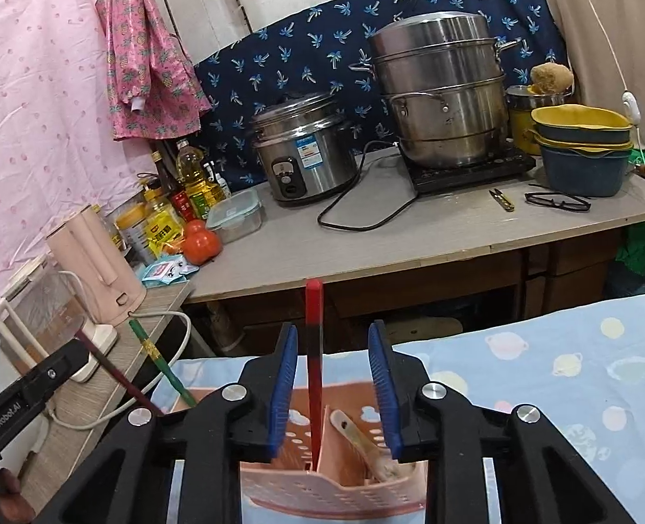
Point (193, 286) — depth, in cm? Point (193, 286) sits about 62.9 cm away.
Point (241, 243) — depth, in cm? Point (241, 243) sits about 75.1 cm away.
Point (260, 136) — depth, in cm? Point (260, 136) sits about 74.0 cm away.
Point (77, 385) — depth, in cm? Point (77, 385) sits about 42.4 cm away.
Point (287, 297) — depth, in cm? Point (287, 297) sits about 72.4 cm away.
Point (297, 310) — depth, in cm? Point (297, 310) sits about 74.8 cm away.
